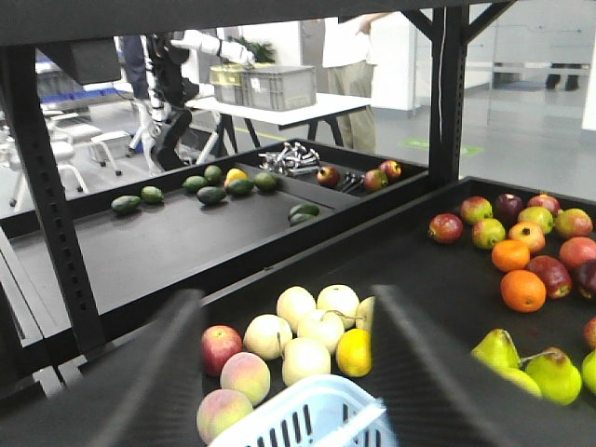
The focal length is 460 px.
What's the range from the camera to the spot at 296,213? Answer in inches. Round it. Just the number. 51
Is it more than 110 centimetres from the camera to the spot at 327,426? no
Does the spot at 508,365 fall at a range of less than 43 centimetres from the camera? no
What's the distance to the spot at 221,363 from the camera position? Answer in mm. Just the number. 757
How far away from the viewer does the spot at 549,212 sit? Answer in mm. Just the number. 1103
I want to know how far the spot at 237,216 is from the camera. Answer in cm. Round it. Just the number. 140
